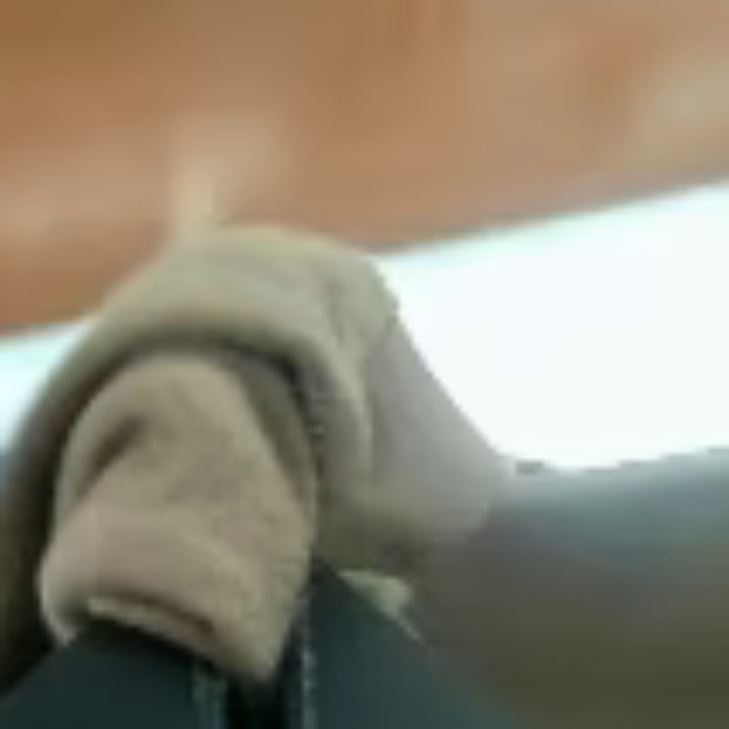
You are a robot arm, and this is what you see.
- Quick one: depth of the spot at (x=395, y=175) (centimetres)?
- That's 101.0 centimeters.
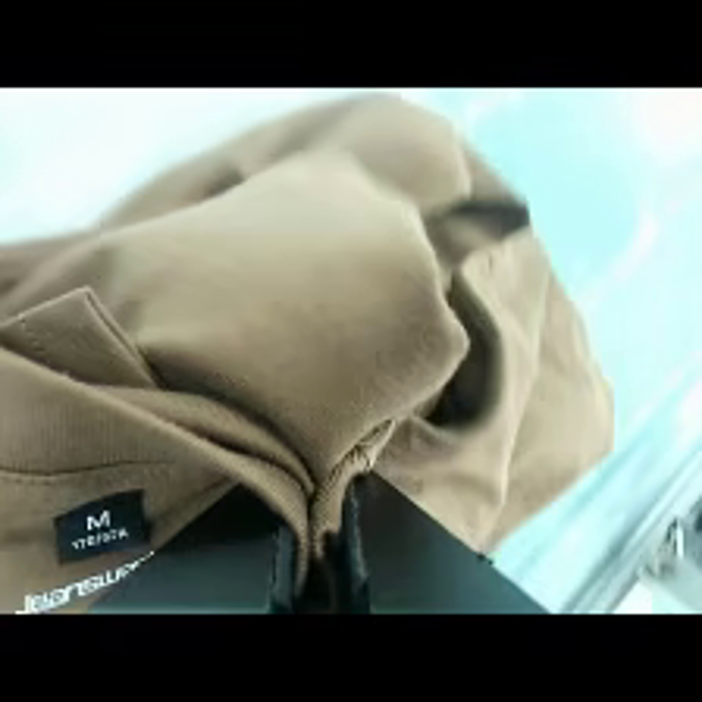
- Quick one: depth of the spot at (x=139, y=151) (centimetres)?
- That's 22.3 centimeters.
